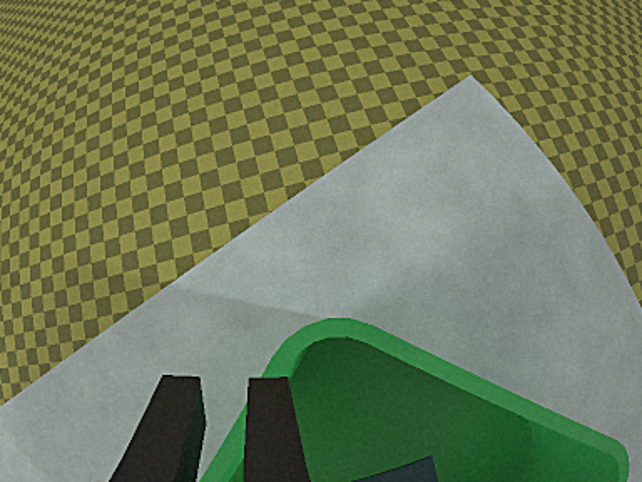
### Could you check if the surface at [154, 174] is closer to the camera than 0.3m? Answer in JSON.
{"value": true}

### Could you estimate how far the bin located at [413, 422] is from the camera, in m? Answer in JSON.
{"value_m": 0.18}

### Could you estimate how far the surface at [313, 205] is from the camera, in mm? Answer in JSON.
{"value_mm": 215}

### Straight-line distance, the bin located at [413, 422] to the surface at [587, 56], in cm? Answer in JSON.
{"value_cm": 33}

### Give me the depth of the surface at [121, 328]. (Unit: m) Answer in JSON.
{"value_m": 0.20}

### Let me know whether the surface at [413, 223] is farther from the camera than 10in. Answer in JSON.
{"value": false}

